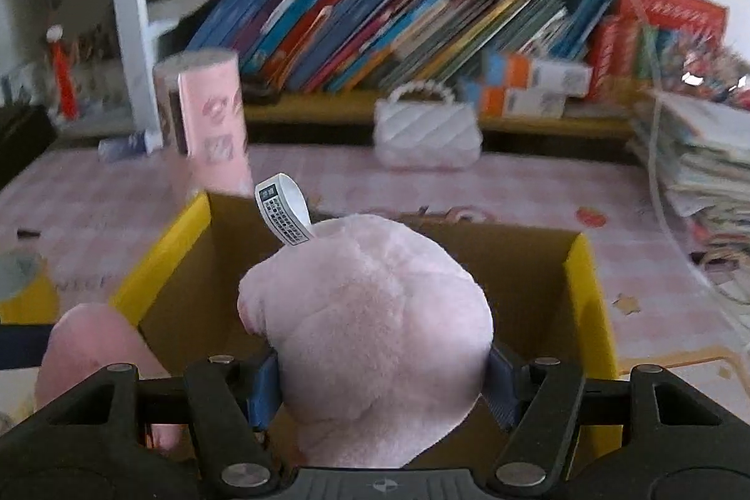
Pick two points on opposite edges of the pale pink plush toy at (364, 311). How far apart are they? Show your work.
Real size: about 6.7 cm
Opposite edges: (324, 222), (426, 449)
Apparent size = sqrt((426 - 324)^2 + (449 - 222)^2) = 249 px
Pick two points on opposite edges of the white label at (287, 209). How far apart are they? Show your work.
Real size: about 1.3 cm
Opposite edges: (264, 222), (305, 200)
Apparent size = sqrt((305 - 264)^2 + (222 - 200)^2) = 47 px
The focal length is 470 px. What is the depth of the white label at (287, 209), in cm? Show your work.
Depth = focal length * real size / apparent size = 470 * 1.3 / 47 = 13.0 cm
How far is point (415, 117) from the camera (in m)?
0.55
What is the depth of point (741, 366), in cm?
30.0
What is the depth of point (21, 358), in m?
0.14
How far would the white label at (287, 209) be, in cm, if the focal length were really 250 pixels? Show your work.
Depth = focal length * real size / apparent size = 250 * 1.3 / 47 = 6.9 cm
